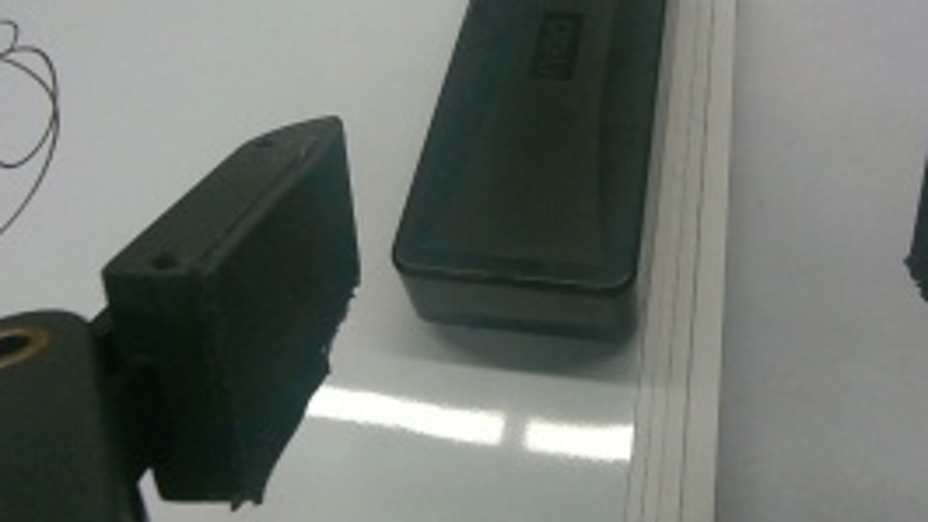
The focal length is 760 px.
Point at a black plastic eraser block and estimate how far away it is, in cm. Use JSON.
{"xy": [516, 253], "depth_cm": 15.2}
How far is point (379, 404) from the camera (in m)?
0.168
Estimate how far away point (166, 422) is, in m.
0.070
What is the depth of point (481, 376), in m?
0.170
